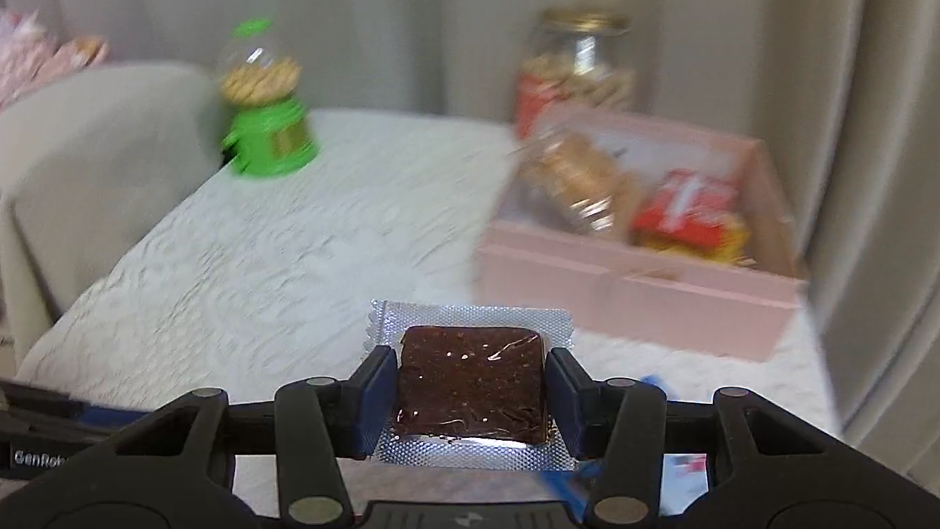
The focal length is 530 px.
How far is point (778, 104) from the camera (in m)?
0.478
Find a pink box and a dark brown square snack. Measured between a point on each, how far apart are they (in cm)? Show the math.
Pink box: at (618, 288), depth: about 30.6 cm
Dark brown square snack: at (467, 381), depth: about 12.0 cm
Offset across the image: about 8.9 cm
Depth offset = 30.6 - 12.0 = 18.6 cm
Distance = sqrt(offset across the image^2 + depth offset^2) = sqrt(8.9^2 + 18.6^2) = 20.6 cm
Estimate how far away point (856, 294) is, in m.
0.507
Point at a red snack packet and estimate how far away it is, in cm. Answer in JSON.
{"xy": [691, 206], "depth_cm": 35.9}
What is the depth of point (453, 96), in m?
0.583
